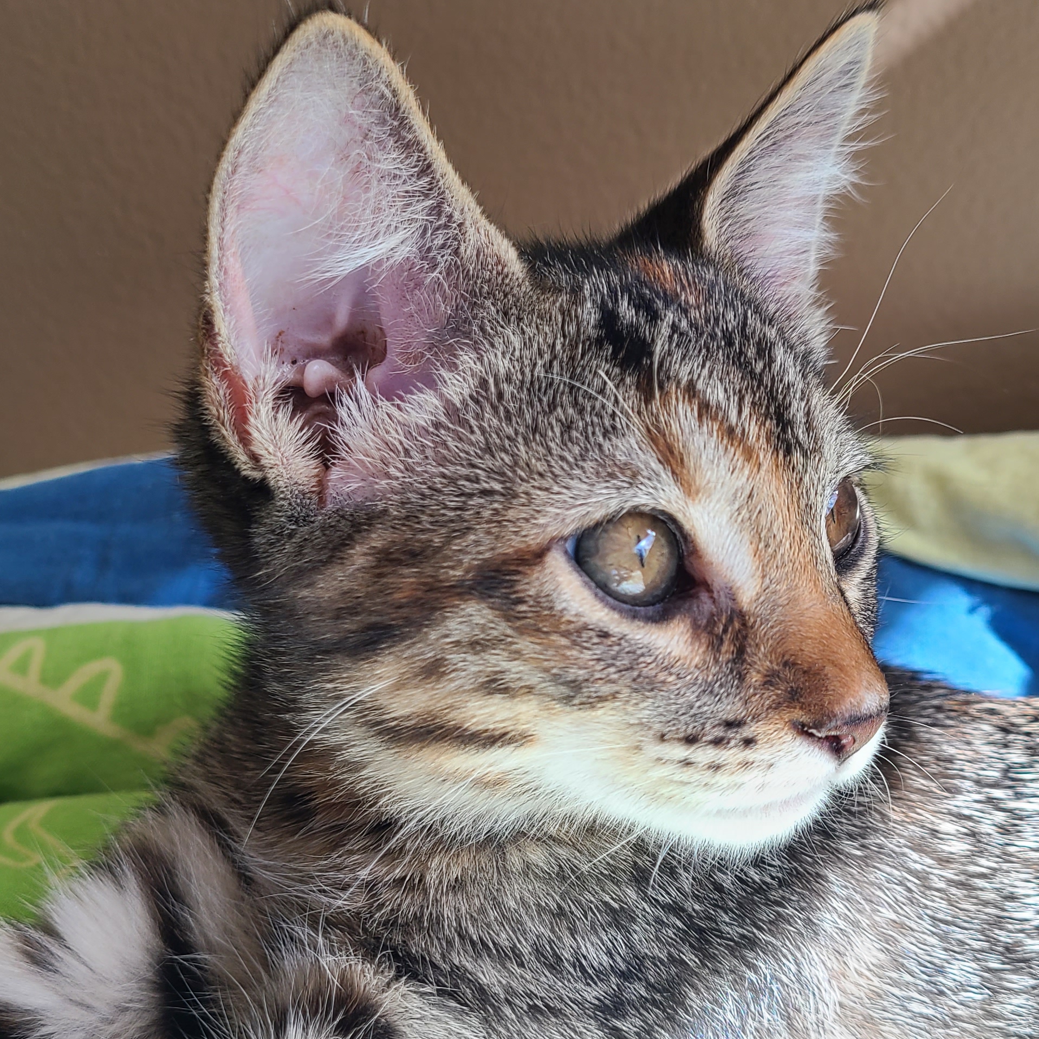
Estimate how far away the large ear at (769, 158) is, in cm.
27.7
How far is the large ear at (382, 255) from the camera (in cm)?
24.5
